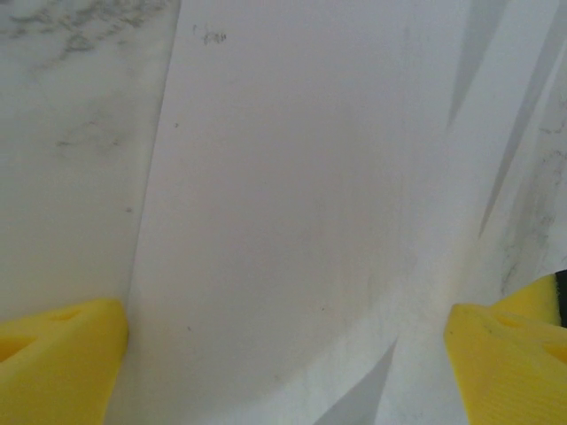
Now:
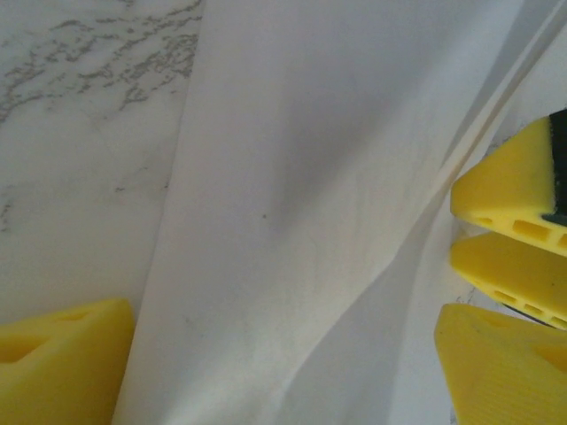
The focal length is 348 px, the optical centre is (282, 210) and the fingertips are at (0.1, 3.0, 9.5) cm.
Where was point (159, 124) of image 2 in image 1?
[107, 76]
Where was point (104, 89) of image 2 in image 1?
[41, 36]
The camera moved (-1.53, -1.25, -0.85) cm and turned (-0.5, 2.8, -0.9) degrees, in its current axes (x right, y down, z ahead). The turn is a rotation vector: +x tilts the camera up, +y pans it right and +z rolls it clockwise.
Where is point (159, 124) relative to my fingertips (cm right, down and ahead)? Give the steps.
Same point in image 1: (107, 76)
Lens distortion: small
Corrected for the turn = (107, 76) rotated by (0.5, -2.8, 0.9) degrees = (87, 66)
Parallax in x = 87 - 159 = -72 px
Pixels from centre = 87 - 282 = -195 px
Depth = (focal length * move right - pixels from centre * move ahead) / parallax = (348 * (-1.53) - (-195) * (-0.85)) / (-72) = (-532.44 - 165.75) / (-72) = -698.19 / (-72) = 9.7 cm
Right of the camera = (x - centre x) * depth / focal length = (159 - 282) * 9.7 / 348 = -3.4 cm
Down from the camera = (y - centre y) * depth / focal length = (124 - 210) * 9.7 / 348 = -2.4 cm
Offset = (right, down, depth) - fingertips = (-3.4, -2.4, 9.7) - (0.1, 3.0, 9.5) = (-3.5, -5.4, 0.2) cm
Would closing now pinch that exact spot? no
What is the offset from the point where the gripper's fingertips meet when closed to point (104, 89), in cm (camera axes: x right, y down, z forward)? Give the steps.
Same point in image 1: (41, 36)
Lens distortion: small
Corrected for the turn = (41, 36) rotated by (0.5, -2.8, 0.9) degrees = (17, 22)
Parallax in x = 17 - 104 = -87 px
Pixels from centre = 17 - 282 = -265 px
Depth = (focal length * move right - pixels from centre * move ahead) / parallax = (348 * (-1.53) - (-265) * (-0.85)) / (-87) = (-532.44 - 225.25) / (-87) = -757.69 / (-87) = 8.7 cm
Right of the camera = (x - centre x) * depth / focal length = (104 - 282) * 8.7 / 348 = -4.5 cm
Down from the camera = (y - centre y) * depth / focal length = (89 - 210) * 8.7 / 348 = -3.0 cm
Offset = (right, down, depth) - fingertips = (-4.5, -3.0, 8.7) - (0.1, 3.0, 9.5) = (-4.6, -6.0, -0.8) cm
Would closing now pinch that exact spot? no
